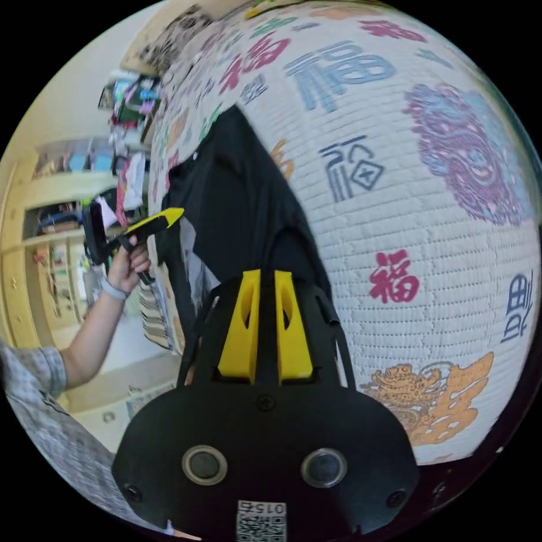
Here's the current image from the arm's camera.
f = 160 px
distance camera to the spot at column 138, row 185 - 757 millimetres
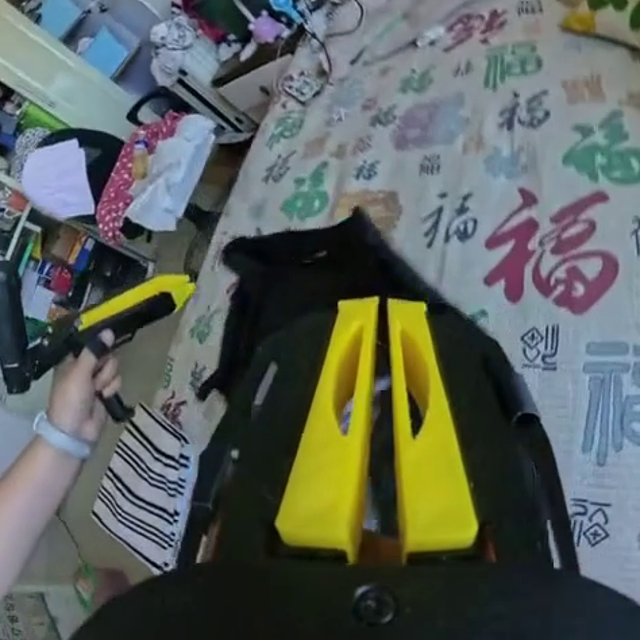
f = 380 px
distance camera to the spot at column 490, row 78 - 557 millimetres
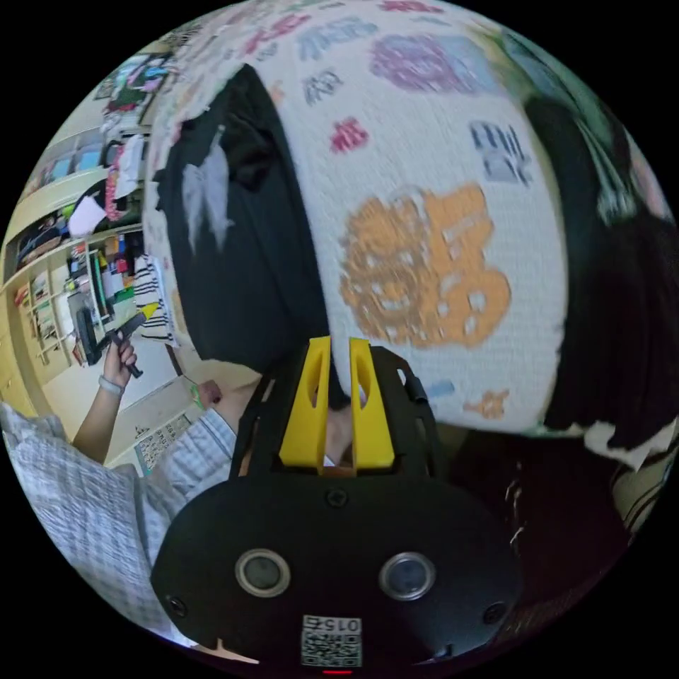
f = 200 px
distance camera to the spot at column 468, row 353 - 154 millimetres
